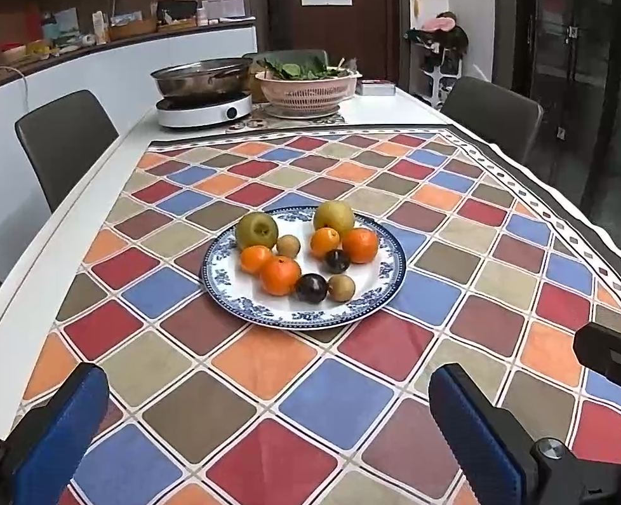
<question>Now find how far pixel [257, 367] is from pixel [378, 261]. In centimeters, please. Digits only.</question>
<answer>18.3</answer>
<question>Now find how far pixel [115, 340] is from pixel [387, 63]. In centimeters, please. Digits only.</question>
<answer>259.3</answer>
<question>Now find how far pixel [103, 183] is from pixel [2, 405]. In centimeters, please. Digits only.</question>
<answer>49.0</answer>
